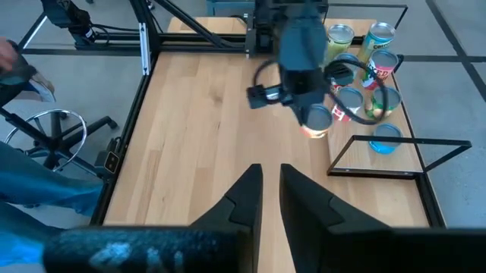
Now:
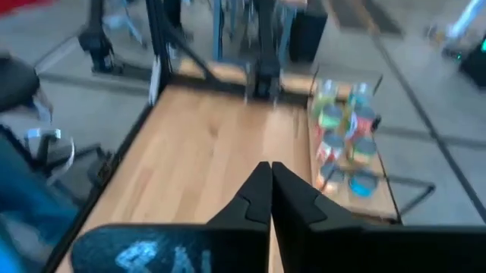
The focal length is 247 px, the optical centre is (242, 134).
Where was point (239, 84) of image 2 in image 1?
[239, 36]
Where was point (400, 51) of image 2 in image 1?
out of view
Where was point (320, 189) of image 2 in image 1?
[339, 151]
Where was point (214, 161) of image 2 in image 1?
[223, 132]
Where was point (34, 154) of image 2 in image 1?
[48, 133]
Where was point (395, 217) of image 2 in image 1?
[420, 172]
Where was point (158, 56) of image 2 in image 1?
[142, 22]
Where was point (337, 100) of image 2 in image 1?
[354, 40]
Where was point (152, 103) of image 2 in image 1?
[147, 75]
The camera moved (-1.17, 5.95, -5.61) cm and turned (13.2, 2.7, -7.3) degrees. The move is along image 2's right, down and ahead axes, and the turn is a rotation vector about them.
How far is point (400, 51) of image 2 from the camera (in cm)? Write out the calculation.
Same point in image 1: out of view, so can't triangulate
Estimated depth ≈ 348.5 cm
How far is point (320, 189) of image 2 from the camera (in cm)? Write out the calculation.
Same point in image 1: (339, 151)
Lens distortion: small
Corrected for the turn = (339, 151) rotated by (-13.2, -2.7, 7.3) degrees = (323, 221)
Disparity in y = 221 - 189 = 32 px
Pixels from centre = 221 - 134 = 87 px
Depth = (focal length · move down - pixels from centre · move ahead) / disparity = (247 · 5.95 - 87 · (-5.61)) / 32 = (1469.65 - (-488.07)) / 32 = 1957.72 / 32 = 61.2 cm
